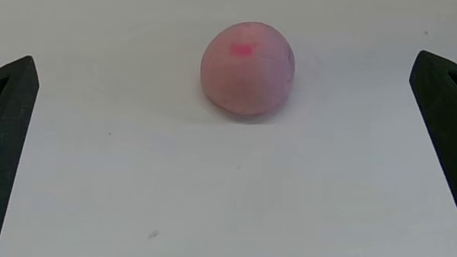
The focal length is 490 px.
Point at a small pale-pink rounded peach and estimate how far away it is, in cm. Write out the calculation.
Pixel: (246, 61)
Opposite edges: (247, 22), (247, 116)
Apparent span = 116 - 22 = 94 px
Physical span: about 5.7 cm
Distance = focal length * physical span / apparent span = 490 * 5.7 / 94 = 29.7 cm
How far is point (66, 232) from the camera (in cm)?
25.1
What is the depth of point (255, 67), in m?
0.281
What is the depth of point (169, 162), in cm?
28.1
